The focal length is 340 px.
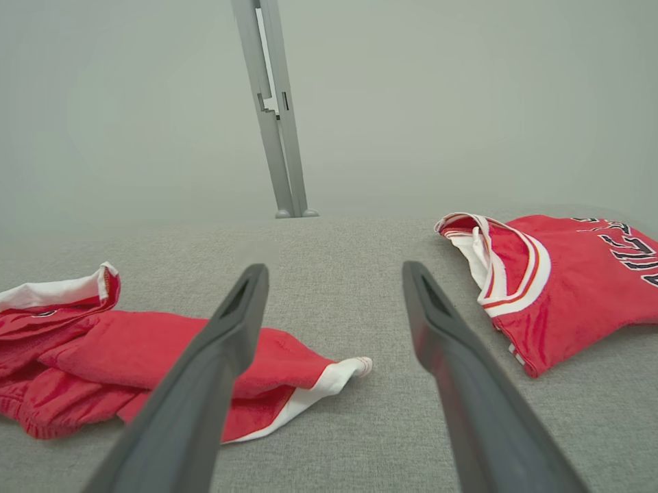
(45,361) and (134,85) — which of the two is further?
(134,85)

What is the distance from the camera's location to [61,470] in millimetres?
219

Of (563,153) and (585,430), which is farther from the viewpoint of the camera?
(563,153)

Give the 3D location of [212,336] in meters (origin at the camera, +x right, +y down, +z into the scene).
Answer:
(-0.027, 0.021, 0.078)

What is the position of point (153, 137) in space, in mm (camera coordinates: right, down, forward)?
(-399, -247, 752)

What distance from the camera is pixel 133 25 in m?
0.63

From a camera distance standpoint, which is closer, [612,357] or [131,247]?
[612,357]

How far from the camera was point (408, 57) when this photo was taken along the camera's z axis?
619mm

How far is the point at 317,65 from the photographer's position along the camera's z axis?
0.64m

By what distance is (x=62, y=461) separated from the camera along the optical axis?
22.3 centimetres

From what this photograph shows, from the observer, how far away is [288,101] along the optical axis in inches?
26.82

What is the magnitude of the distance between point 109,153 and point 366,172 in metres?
0.61

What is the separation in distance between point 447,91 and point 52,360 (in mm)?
704

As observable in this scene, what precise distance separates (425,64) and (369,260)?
0.45 meters

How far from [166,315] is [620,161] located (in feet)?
2.86

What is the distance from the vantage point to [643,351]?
0.822 ft

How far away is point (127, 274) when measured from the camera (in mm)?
401

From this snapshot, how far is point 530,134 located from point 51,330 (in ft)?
2.63

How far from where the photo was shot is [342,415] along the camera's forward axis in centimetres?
23.2

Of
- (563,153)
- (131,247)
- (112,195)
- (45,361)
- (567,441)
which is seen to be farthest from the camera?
(112,195)

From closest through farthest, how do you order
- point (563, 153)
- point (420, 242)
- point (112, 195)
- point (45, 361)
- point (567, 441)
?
point (567, 441)
point (45, 361)
point (420, 242)
point (563, 153)
point (112, 195)

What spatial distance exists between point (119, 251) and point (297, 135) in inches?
16.50

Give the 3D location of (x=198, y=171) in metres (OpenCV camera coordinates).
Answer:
(-0.308, -0.177, 0.788)
